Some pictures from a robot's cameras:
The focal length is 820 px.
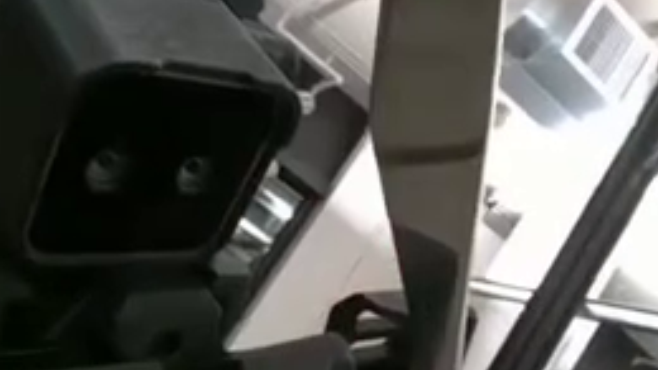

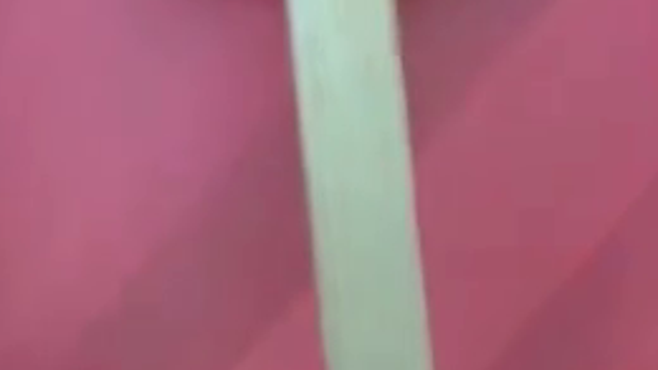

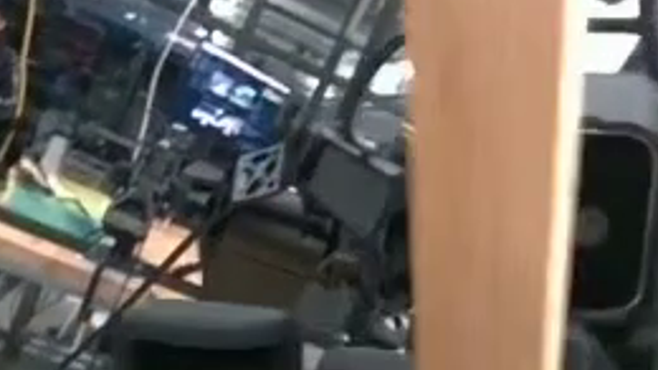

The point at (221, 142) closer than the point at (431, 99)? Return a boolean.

False

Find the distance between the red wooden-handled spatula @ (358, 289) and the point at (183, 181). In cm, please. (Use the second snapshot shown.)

6.2

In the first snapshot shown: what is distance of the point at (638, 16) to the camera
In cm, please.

325.6

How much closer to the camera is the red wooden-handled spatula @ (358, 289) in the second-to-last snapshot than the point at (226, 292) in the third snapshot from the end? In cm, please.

5.3

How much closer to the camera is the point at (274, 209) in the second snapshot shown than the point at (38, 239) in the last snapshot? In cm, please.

170.5

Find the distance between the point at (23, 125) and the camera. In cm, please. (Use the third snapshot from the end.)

15.6

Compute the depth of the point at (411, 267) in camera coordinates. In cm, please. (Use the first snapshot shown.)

10.6

